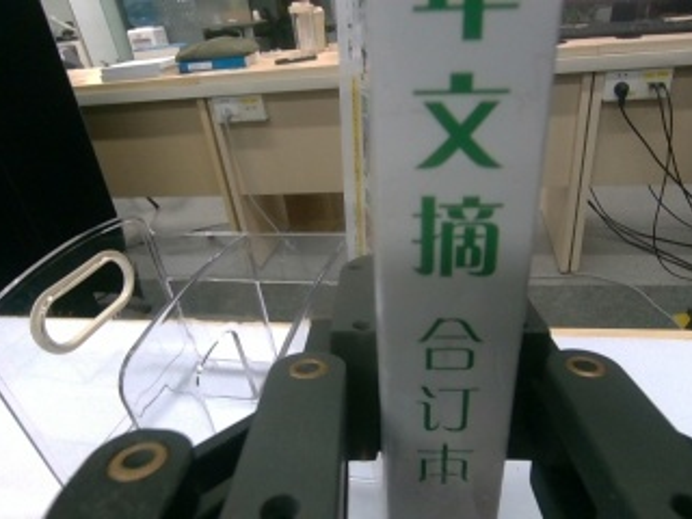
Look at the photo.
Estimate the depth separation of point (197, 221) relative to point (241, 238). No need to be exact.
approximately 201 cm
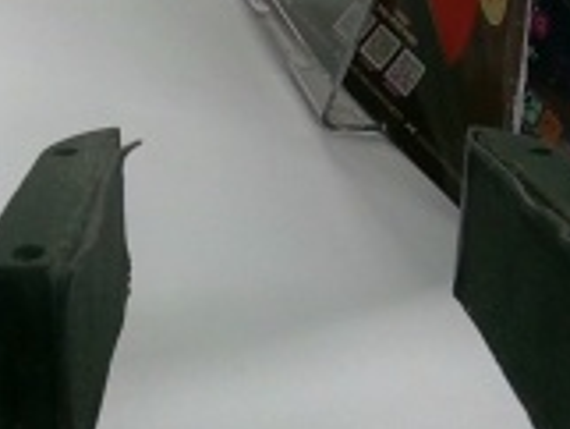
Estimate the depth separation of point (161, 157) relative to point (497, 257). No need to be exact.
approximately 19 cm
